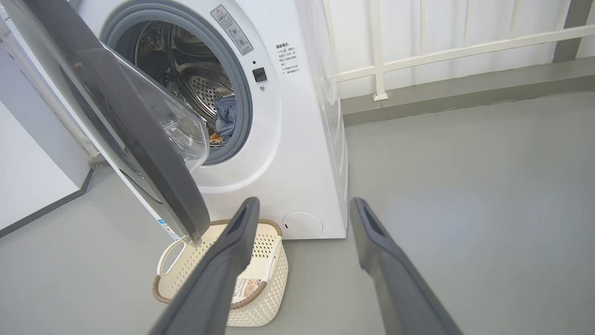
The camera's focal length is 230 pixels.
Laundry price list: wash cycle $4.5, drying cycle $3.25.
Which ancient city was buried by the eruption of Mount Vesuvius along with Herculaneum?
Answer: Pompeii was buried by the eruption in 79 AD.
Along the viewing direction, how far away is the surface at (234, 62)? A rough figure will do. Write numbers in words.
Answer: thirty-eight centimetres
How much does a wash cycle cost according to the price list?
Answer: A wash cycle costs $4.5.
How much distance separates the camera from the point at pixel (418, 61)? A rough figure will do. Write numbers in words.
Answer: one hundred one centimetres
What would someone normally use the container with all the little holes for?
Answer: It is normally used for holding and carrying laundry.
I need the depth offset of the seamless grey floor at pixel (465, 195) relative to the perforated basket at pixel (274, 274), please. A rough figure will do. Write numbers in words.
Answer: seventeen centimetres
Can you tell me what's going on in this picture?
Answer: A gripper points toward an open front-loading washing machine with some laundry inside and a basket on the floor in front of it.
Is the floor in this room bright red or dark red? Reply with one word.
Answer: Grey.
